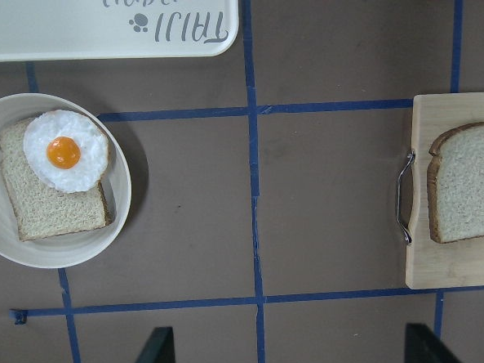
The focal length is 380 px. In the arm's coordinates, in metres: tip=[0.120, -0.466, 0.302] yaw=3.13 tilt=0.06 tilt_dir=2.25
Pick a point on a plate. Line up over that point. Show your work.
Plate: pixel (65, 249)
Where the gripper would land: (260, 205)
Error right in the image ~ -0.233 m
Error up in the image ~ -0.045 m
Image right, in the arm's axes = (cos(yaw), sin(yaw)) = (cos(3.13), sin(3.13)) = (-1.000, 0.012)
Image up, in the arm's axes = (-sin(yaw), cos(yaw)) = (-0.012, -1.000)
Move = error right * image right + error up * image up = -0.233 * (-1.000, 0.012) + (-0.045) * (-0.012, -1.000) = (0.234, 0.042) m
Target = tip + move = (0.120, -0.466) + (0.234, 0.042) = (0.354, -0.424) m
Distance to move = sqrt(0.234**2 + 0.042**2) = 0.238 m
Lined up to begin with (within 0.02 m)? 0.238 >= 0.02, so no
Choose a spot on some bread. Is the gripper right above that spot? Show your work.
Bread: pixel (473, 167)
Where the gripper would land: (260, 205)
Error right in the image ~ 0.249 m
Error up in the image ~ 0.042 m
Image right, in the arm's axes = (cos(yaw), sin(yaw)) = (cos(3.13), sin(3.13)) = (-1.000, 0.012)
Image up, in the arm's axes = (-sin(yaw), cos(yaw)) = (-0.012, -1.000)
Move = error right * image right + error up * image up = 0.249 * (-1.000, 0.012) + 0.042 * (-0.012, -1.000) = (-0.250, -0.039) m
Target = tip + move = (0.120, -0.466) + (-0.250, -0.039) = (-0.130, -0.505) m
Distance to move = sqrt((-0.250)**2 + (-0.039)**2) = 0.253 m
Lined up (within 0.02 m)? 0.253 >= 0.02, so no
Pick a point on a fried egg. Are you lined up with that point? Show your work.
Fried egg: pixel (65, 147)
Where the gripper would land: (260, 205)
Error right in the image ~ -0.210 m
Error up in the image ~ 0.076 m
Image right, in the arm's axes = (cos(yaw), sin(yaw)) = (cos(3.13), sin(3.13)) = (-1.000, 0.012)
Image up, in the arm's axes = (-sin(yaw), cos(yaw)) = (-0.012, -1.000)
Move = error right * image right + error up * image up = -0.210 * (-1.000, 0.012) + 0.076 * (-0.012, -1.000) = (0.209, -0.079) m
Target = tip + move = (0.120, -0.466) + (0.209, -0.079) = (0.329, -0.545) m
Distance to move = sqrt(0.209**2 + (-0.079)**2) = 0.223 m
Lined up (within 0.02 m)? 0.223 >= 0.02, so no
